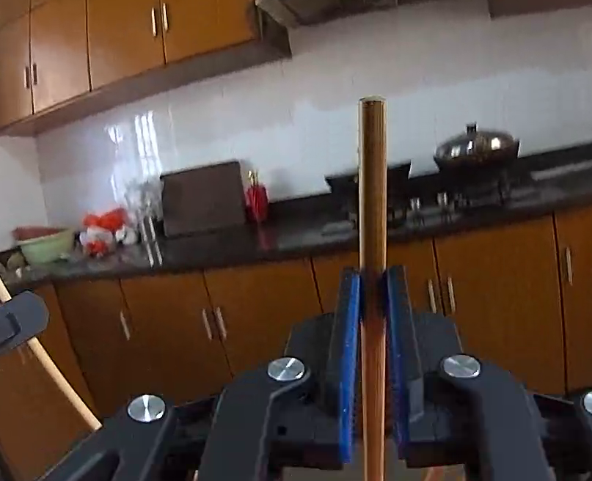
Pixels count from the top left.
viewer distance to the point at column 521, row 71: 1.62 m
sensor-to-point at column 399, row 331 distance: 0.09 m
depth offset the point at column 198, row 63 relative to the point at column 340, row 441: 1.62 m
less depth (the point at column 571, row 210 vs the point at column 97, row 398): The point at column 571, row 210
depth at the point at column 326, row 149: 1.90 m
